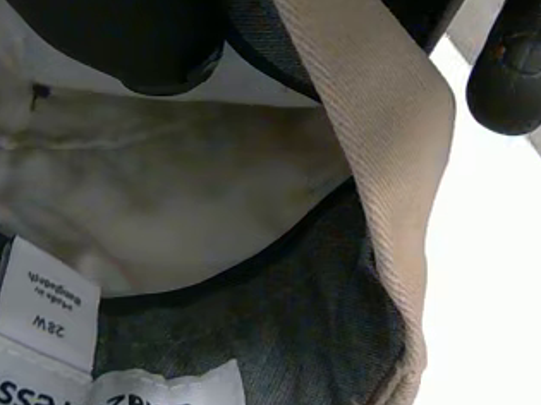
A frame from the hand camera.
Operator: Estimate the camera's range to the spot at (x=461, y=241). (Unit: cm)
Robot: approximately 44.1 centimetres
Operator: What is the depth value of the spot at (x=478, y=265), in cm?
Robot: approximately 43.7 centimetres
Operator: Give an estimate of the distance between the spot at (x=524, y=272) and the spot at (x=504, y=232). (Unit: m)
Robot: approximately 0.031 metres
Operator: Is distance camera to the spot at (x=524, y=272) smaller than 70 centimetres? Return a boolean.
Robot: true
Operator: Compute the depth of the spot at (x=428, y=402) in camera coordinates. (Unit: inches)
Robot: approximately 13.0 inches
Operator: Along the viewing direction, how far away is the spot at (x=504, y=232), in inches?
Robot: approximately 19.4 inches
